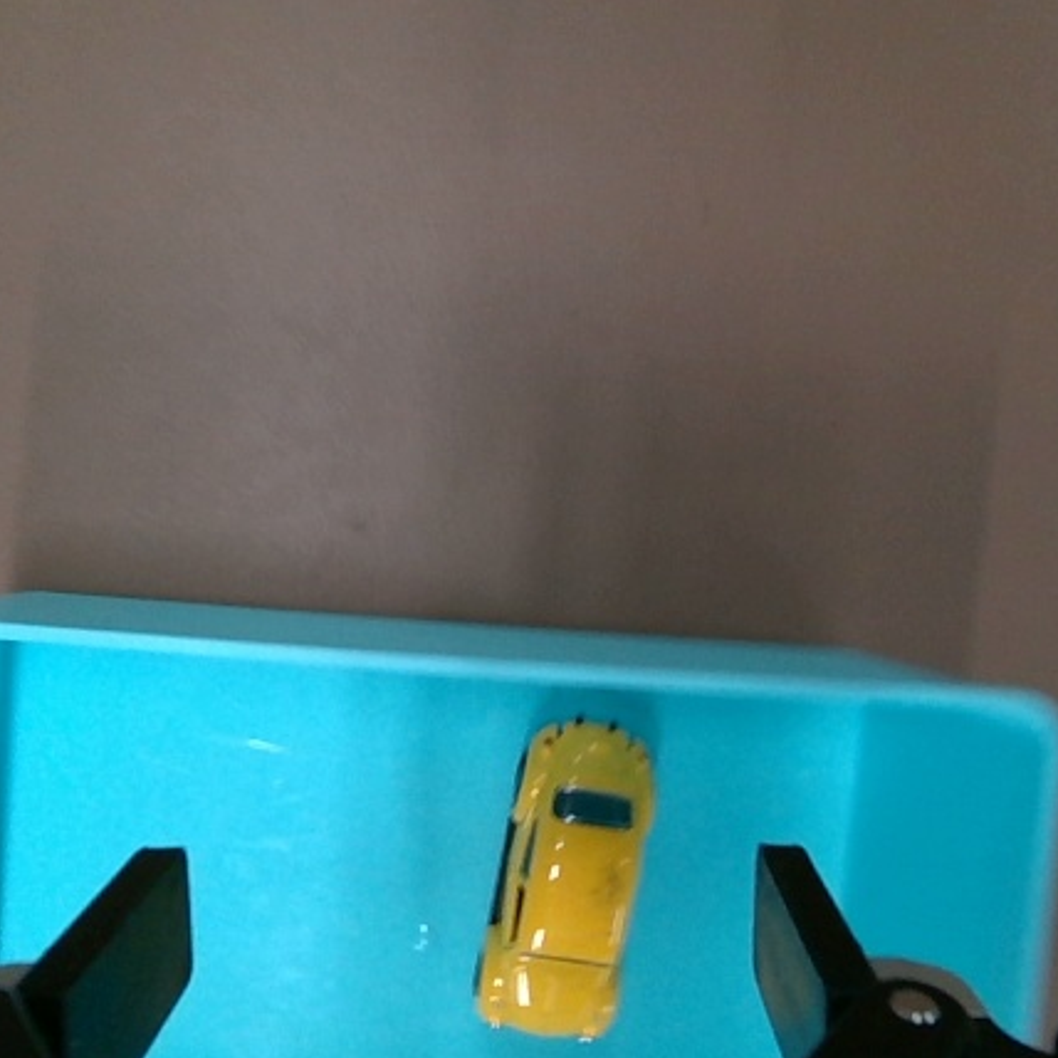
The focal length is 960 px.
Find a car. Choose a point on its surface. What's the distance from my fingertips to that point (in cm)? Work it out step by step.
Where the fingertips would meet: pixel (474, 864), depth: about 16.4 cm
Car: pixel (569, 913), depth: about 28.4 cm
Forward = object depth - fingertip depth = 28.4 - 16.4 = 12.0 cm
Right of the fingertips: about 2.1 cm
Down from the fingertips: about 6.0 cm
Straight-line distance = sqrt(forward^2 + right^2 + down^2) = sqrt(12.0^2 + 2.1^2 + 6.0^2) = 13.6 cm
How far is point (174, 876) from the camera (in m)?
0.14
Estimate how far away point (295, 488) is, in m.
0.32
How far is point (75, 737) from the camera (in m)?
0.32
